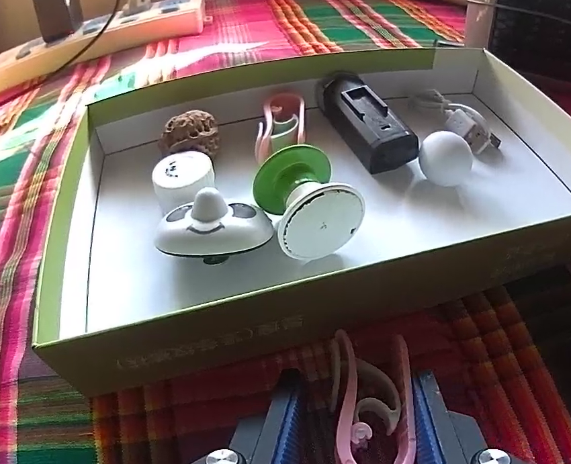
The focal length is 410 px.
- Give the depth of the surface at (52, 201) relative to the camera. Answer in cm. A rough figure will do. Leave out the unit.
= 20
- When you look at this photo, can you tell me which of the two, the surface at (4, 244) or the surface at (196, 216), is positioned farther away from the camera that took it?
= surface at (4, 244)
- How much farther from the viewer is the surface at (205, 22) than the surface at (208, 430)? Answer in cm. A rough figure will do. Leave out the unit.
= 26
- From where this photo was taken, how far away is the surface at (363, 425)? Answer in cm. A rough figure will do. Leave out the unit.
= 11
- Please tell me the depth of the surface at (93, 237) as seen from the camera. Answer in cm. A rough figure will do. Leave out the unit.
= 18
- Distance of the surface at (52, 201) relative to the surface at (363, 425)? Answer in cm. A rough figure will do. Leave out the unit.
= 19
